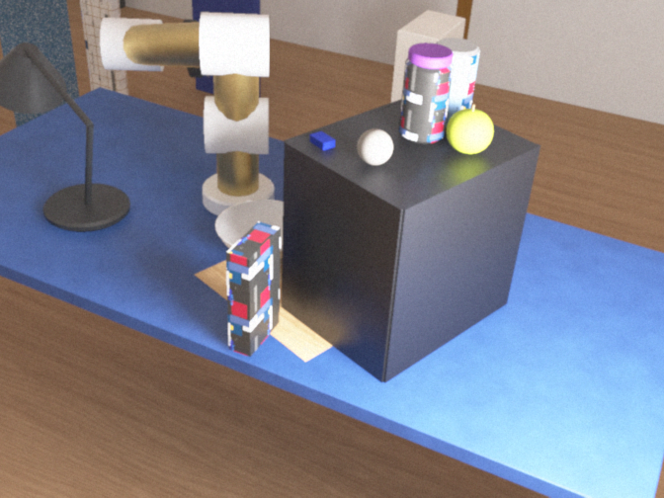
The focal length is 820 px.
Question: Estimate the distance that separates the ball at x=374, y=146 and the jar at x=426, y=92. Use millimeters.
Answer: ~118 millimetres

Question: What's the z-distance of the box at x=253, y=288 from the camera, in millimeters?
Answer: ~1175 millimetres

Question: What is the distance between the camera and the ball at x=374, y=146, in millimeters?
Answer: ~1095 millimetres

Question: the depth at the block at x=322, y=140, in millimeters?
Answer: ~1155 millimetres

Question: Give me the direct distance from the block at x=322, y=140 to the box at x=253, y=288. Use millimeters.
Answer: ~231 millimetres

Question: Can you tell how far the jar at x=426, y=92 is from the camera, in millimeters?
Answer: ~1138 millimetres

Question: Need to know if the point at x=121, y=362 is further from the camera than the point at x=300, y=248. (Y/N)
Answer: Y

